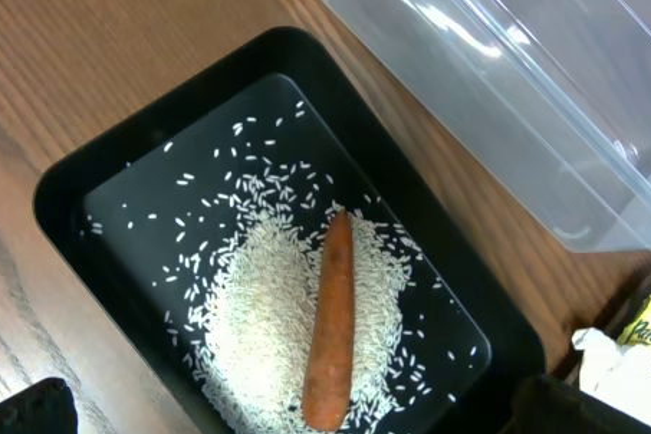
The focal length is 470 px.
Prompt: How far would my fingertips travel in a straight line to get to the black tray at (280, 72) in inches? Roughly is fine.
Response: 10 in

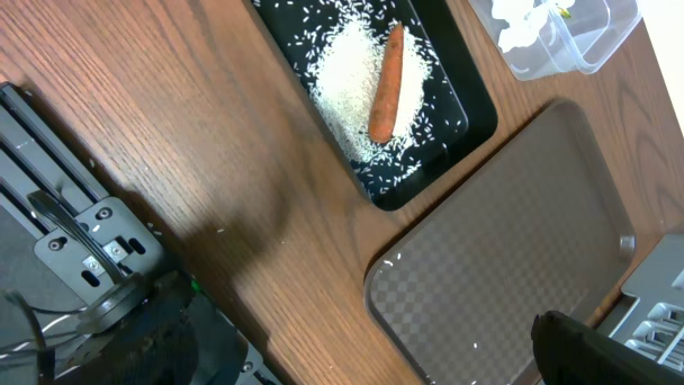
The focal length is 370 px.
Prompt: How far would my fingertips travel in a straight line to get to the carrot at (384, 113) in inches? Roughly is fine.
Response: 12 in

